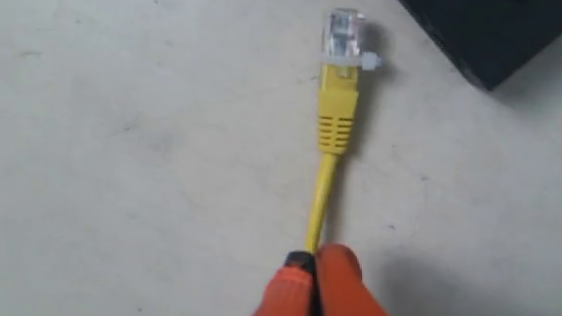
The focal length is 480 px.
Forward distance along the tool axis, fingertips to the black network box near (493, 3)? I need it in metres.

0.014 m

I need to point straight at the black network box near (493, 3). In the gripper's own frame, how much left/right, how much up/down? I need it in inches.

1.6 in to the right and 2.7 in up

